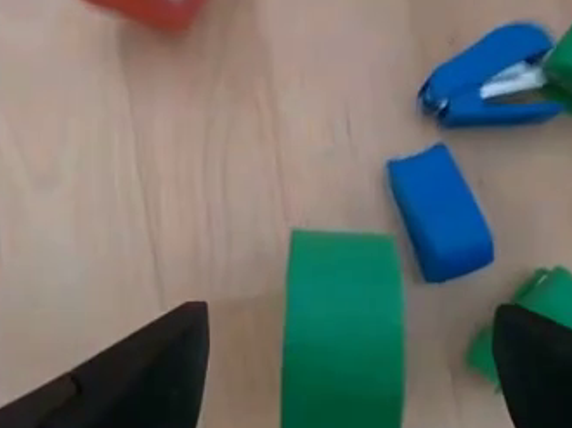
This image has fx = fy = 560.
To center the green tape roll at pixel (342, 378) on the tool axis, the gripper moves 3mm left and 10mm down.
